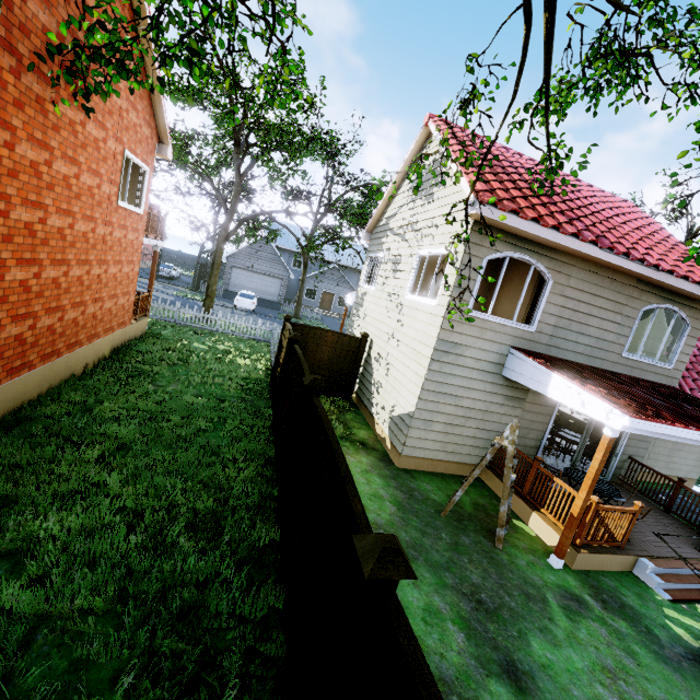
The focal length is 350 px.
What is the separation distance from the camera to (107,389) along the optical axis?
8742 millimetres

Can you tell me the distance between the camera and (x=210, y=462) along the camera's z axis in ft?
22.6

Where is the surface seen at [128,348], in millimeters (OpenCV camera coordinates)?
(-7480, -55, 11820)

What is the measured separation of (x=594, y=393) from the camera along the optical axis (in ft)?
21.0

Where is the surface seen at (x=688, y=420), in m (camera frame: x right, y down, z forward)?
(6.34, 1.32, 6.55)

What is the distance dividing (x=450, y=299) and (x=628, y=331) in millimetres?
5429

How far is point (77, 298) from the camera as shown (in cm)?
816

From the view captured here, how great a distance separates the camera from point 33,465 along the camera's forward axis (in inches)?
220

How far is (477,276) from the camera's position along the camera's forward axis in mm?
7984

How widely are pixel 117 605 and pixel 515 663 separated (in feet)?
15.9

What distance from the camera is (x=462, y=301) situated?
317 inches

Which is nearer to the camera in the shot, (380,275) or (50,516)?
(50,516)

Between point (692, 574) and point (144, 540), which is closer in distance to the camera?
point (144, 540)

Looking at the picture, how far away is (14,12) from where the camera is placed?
15.9 feet

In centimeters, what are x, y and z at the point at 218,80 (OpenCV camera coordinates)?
(-685, -1401, 1819)

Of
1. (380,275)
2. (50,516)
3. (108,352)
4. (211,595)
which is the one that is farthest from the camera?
(380,275)

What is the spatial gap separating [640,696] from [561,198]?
1009 cm

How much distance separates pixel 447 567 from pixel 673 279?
349 inches

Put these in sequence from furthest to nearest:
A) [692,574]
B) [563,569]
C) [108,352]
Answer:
[108,352], [692,574], [563,569]

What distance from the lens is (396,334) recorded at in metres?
10.4

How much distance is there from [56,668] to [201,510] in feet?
7.08

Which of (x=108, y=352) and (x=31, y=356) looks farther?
(x=108, y=352)

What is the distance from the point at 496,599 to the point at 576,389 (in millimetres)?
3966
